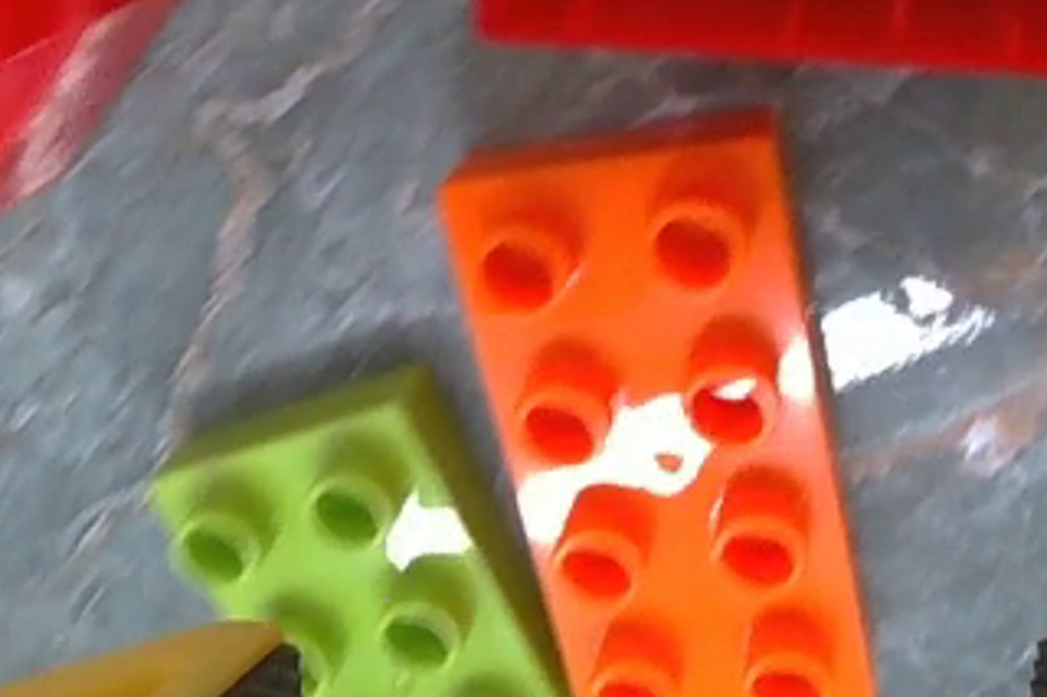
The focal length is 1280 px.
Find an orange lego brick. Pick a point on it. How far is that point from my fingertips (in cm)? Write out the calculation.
Where the fingertips would meet: pixel (663, 679), depth ≈ 9.3 cm
Orange lego brick: pixel (626, 266), depth ≈ 11.7 cm
Forward = object depth - fingertip depth = 11.7 - 9.3 = 2.4 cm
Right of the fingertips ≈ -0.3 cm
Down from the fingertips ≈ -2.9 cm
Distance = √(forward² + right² + down²) = √(2.4² + (-0.3)² + (-2.9)²) = 3.8 cm
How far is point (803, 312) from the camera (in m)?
0.12
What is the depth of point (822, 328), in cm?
12.7
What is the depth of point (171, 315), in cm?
13.8
